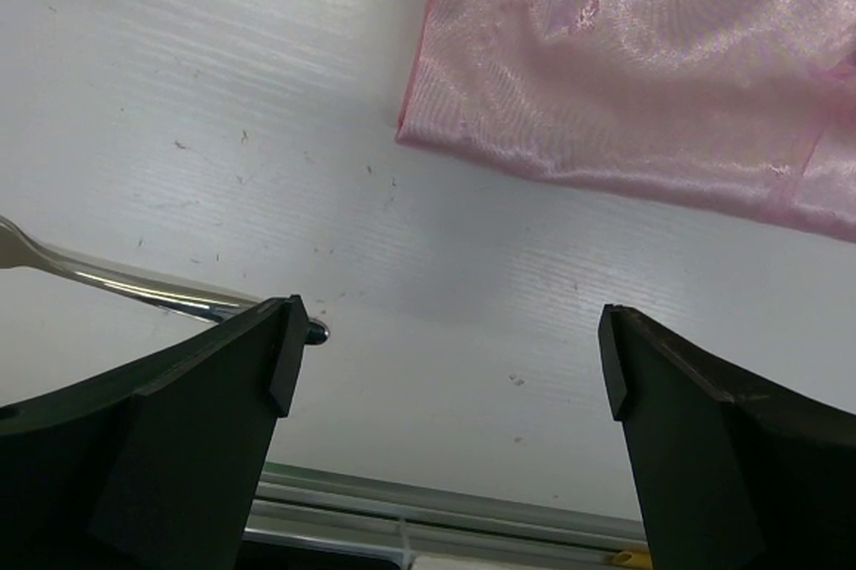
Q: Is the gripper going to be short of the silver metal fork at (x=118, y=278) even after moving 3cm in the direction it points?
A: yes
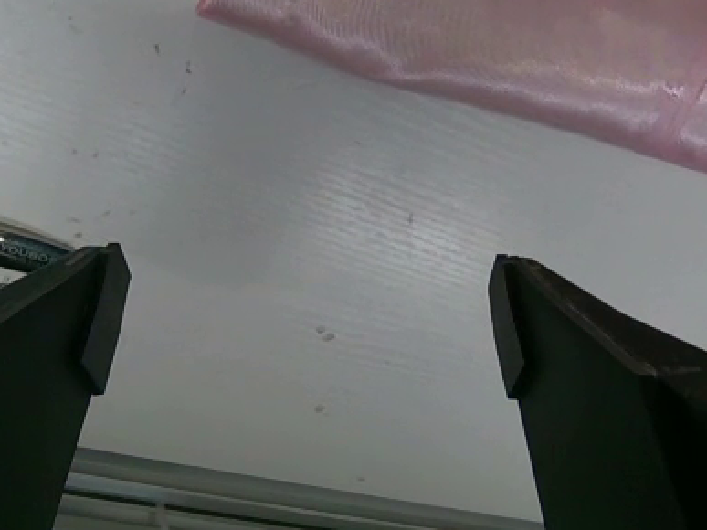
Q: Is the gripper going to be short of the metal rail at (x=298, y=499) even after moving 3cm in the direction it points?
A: no
